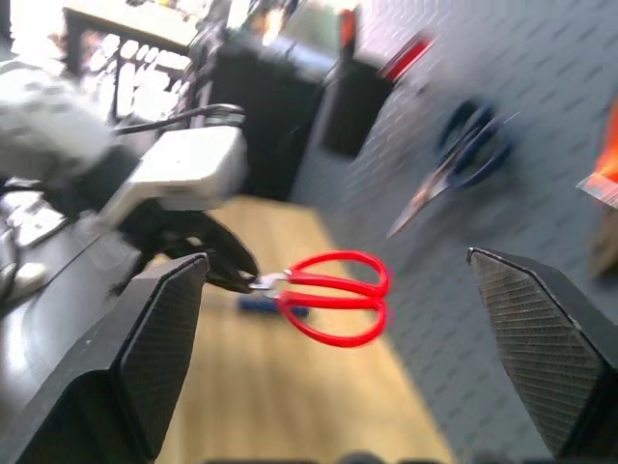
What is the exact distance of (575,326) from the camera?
6.6cm

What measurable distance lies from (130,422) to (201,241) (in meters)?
0.207

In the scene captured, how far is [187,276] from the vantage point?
0.298ft

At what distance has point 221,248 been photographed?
0.280 metres

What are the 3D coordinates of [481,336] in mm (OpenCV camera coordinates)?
(149, 88, 317)

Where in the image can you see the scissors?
(334,296)

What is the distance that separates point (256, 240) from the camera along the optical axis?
55.7cm

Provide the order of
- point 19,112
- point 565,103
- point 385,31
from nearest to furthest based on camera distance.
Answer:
point 19,112 → point 565,103 → point 385,31

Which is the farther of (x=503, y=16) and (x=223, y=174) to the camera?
(x=503, y=16)

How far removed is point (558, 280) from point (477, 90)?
335 millimetres

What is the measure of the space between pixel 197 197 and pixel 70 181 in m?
0.081

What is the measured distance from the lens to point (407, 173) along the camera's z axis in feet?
1.466

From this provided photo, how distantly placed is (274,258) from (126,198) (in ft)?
1.049

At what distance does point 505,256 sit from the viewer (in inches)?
3.65

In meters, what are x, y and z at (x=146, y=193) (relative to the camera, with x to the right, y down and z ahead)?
(-0.088, -0.021, 0.213)

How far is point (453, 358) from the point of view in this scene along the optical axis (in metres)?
0.342

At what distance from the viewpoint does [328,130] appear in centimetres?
46.5

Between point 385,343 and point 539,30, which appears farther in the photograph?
point 385,343
